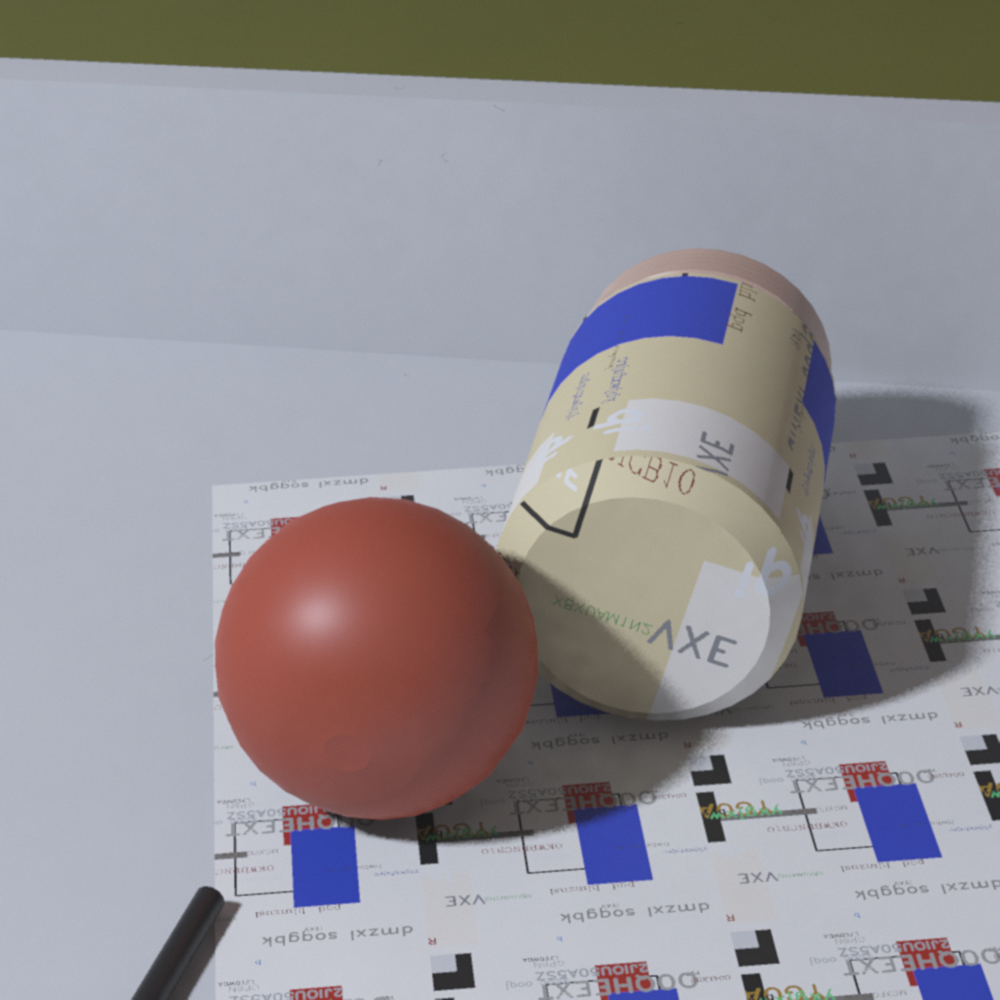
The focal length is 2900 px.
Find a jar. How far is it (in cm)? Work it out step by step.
Location: (676, 488)
Endpoints: (527, 458), (819, 508)
Span in the image = √((819 − 527)² + (508 − 458)²) = 296 px
Real span ≈ 6.2 cm
Depth = focal length × real span / span in the image = 2900 × 6.2 / 296 = 60.7 cm
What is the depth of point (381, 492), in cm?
69.2
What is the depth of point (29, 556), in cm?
67.2
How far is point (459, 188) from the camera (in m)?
0.726
